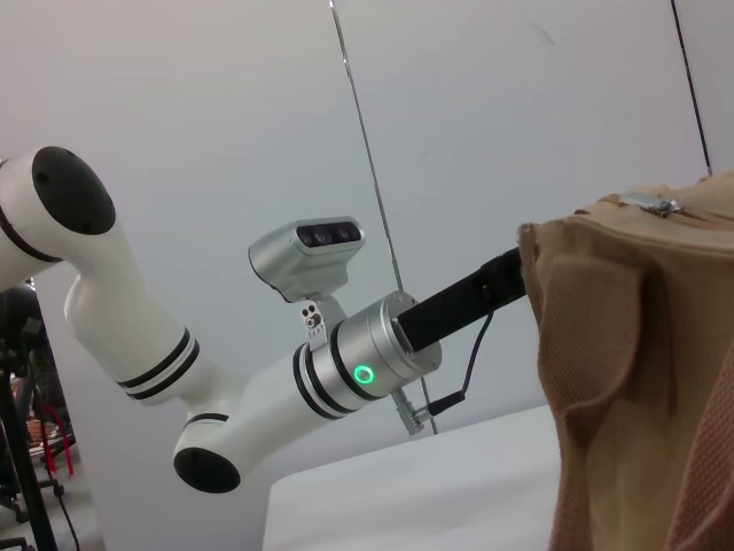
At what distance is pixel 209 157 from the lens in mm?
797

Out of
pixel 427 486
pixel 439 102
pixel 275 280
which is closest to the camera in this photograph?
pixel 275 280

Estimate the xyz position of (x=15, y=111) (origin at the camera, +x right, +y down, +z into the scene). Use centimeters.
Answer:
(-39.2, -18.0, 76.6)

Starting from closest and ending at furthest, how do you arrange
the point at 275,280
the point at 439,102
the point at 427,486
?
the point at 275,280, the point at 427,486, the point at 439,102

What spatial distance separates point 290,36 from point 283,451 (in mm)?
488

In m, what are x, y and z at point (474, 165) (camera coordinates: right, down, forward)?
(0.121, -0.135, 0.842)

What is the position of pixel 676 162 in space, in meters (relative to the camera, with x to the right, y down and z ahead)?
(0.377, -0.144, 0.878)

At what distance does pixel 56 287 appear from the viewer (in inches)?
30.87

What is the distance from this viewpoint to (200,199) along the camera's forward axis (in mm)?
799

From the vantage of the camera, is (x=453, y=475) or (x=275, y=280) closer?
(x=275, y=280)

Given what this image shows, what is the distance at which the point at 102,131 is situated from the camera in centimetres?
78.0

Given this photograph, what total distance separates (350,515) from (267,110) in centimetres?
45.4

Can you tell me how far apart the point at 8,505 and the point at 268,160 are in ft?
8.187

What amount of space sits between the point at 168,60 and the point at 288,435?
1.526ft

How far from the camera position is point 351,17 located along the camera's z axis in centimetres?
80.6

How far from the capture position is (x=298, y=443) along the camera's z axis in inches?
33.17

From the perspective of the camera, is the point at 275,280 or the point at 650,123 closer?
the point at 275,280

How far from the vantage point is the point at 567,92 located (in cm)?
85.1

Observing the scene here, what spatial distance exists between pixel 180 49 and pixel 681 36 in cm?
60.0

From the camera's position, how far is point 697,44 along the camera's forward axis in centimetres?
85.2

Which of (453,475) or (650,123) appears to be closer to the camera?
(453,475)

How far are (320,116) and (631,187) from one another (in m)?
0.403

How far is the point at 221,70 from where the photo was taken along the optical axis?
791 mm
